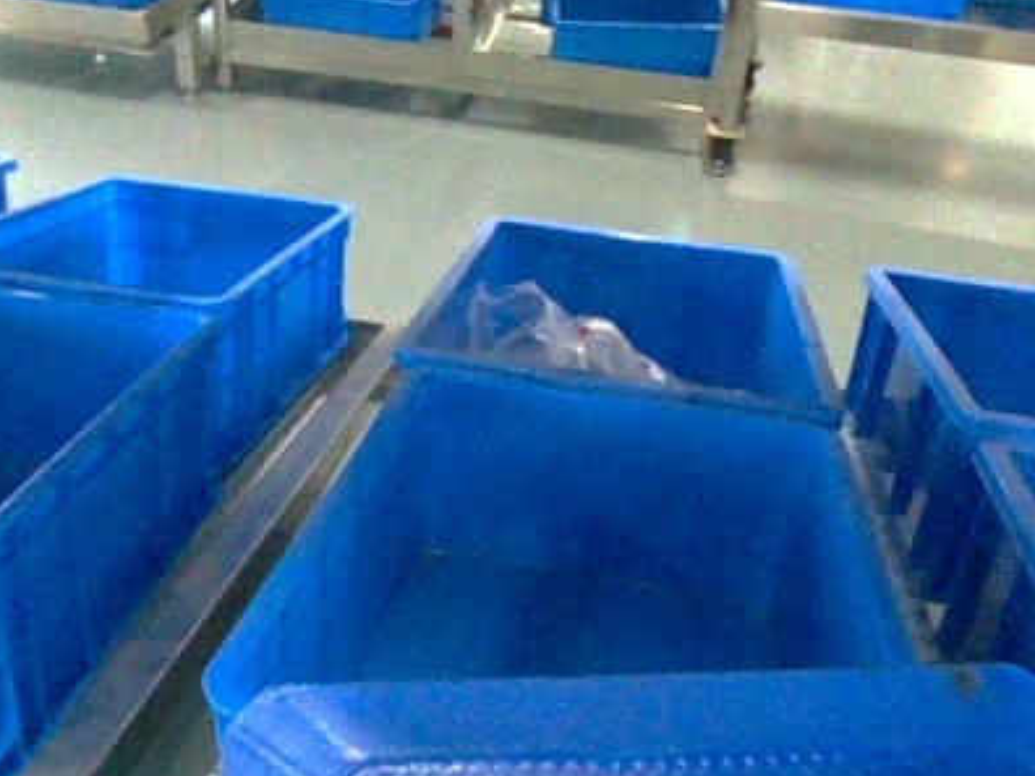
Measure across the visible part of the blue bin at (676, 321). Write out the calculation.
Actual span ≈ 34.3 cm
Opposite edges: (439, 287), (819, 342)
Span in the image = sqrt((819 - 439)^2 + (342 - 287)^2) = 384 px
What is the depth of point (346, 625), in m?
0.648
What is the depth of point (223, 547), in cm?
84.0
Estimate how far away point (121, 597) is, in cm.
73.5
